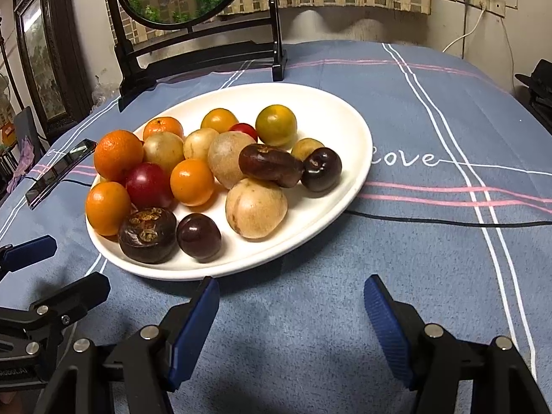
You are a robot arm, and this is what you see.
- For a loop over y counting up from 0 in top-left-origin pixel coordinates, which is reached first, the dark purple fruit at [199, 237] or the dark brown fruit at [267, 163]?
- the dark brown fruit
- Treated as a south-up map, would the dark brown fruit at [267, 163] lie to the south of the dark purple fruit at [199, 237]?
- yes
